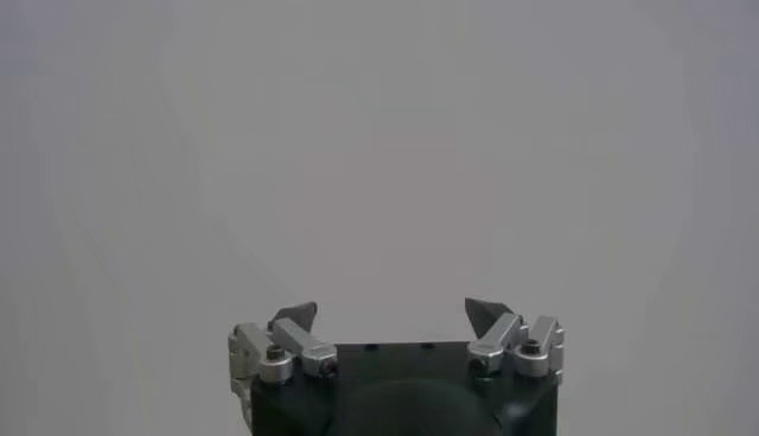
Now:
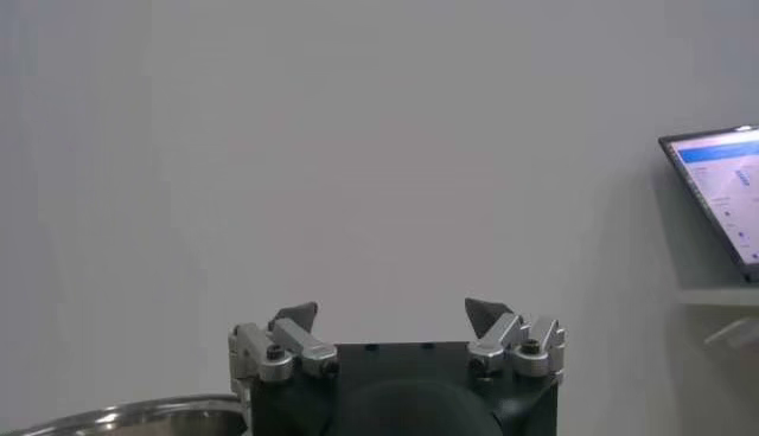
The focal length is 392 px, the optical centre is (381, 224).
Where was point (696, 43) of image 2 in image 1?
out of view
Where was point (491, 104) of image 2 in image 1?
[649, 137]
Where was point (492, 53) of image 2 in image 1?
[658, 70]
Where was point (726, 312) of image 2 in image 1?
out of view
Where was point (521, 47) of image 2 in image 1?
[703, 61]
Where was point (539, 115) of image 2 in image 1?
[722, 154]
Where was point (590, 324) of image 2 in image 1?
out of view
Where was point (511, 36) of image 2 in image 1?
[690, 45]
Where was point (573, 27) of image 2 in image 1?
out of view
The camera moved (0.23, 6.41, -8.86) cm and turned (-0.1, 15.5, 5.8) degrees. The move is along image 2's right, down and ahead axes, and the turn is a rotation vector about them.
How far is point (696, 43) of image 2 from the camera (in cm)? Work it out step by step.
Match in image 1: out of view, so can't triangulate
Depth by eye ~ 72.4 cm
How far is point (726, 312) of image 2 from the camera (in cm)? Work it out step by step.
Match in image 1: out of view, so can't triangulate
Depth by eye ~ 58.1 cm
